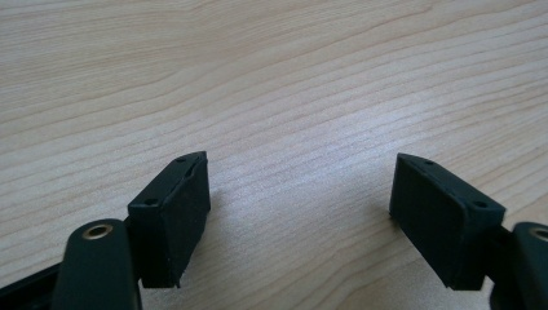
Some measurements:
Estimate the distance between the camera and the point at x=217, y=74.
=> Around 14.0 centimetres
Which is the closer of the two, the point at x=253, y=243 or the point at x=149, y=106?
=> The point at x=253, y=243
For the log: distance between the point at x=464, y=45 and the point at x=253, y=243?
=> Around 15.6 centimetres
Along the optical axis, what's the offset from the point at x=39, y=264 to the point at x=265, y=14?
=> Around 7.1 centimetres
